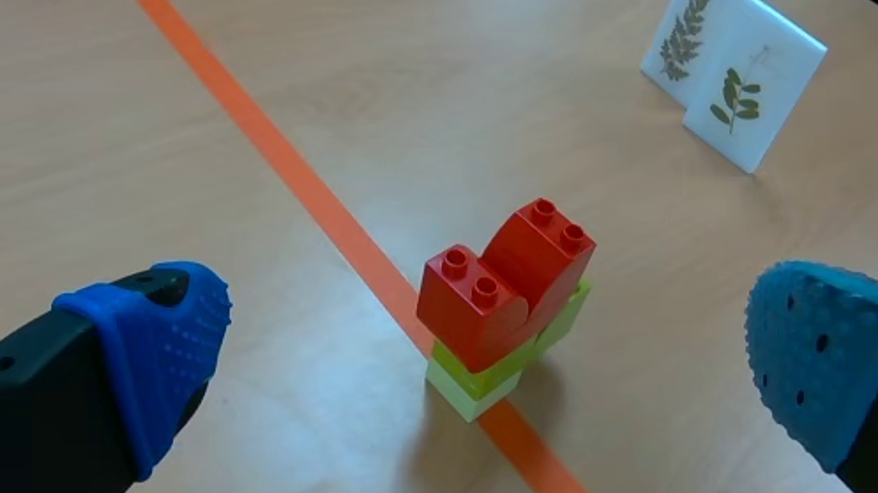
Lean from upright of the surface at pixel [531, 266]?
24°.

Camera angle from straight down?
40°.

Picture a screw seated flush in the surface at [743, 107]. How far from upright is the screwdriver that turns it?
88°.

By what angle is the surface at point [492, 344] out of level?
88°.

